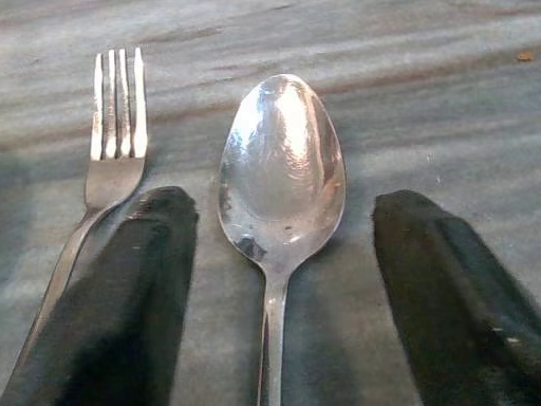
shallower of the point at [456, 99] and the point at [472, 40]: The point at [456, 99]
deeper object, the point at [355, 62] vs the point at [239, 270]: The point at [355, 62]
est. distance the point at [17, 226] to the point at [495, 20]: 214 millimetres
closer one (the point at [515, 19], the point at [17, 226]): The point at [17, 226]
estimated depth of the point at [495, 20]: 190 millimetres
